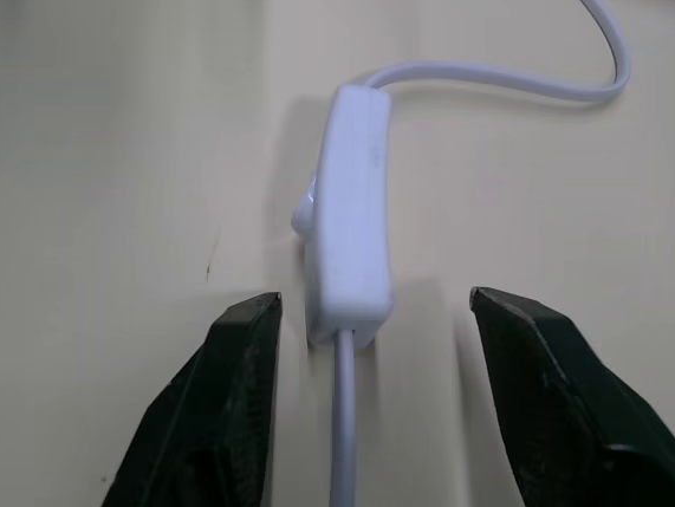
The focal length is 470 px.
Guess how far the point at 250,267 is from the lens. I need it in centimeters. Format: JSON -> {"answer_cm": 11.5}
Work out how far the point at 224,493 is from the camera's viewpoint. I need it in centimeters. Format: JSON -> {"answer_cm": 6.4}
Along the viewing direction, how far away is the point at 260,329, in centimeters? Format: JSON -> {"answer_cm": 8.6}
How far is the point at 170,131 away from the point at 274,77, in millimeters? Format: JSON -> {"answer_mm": 38}
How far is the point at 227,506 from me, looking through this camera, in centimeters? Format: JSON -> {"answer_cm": 6.5}
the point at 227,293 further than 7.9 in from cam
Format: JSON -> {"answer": false}
